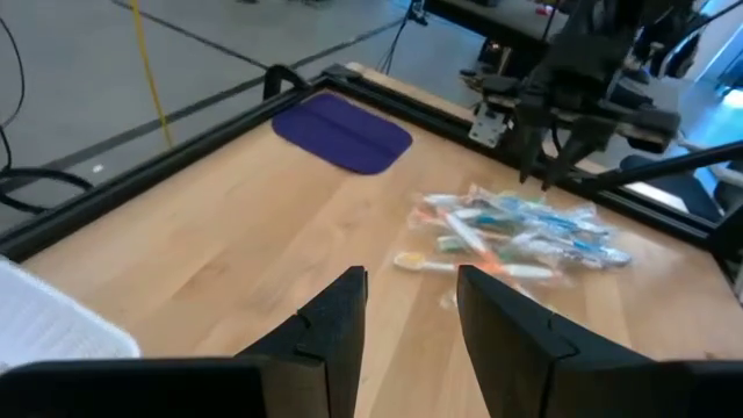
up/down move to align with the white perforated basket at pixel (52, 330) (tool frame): Down: 0.085 m.
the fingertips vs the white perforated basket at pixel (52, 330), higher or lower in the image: Higher.
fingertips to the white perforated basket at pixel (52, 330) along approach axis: 0.085 m.
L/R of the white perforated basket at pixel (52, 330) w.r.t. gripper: Left.
